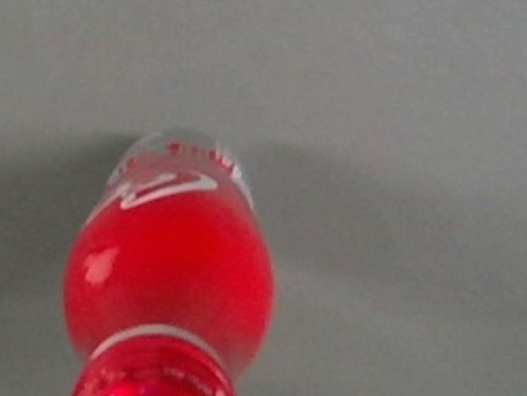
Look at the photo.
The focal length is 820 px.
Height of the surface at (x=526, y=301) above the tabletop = 0 millimetres
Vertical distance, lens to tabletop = 349 millimetres
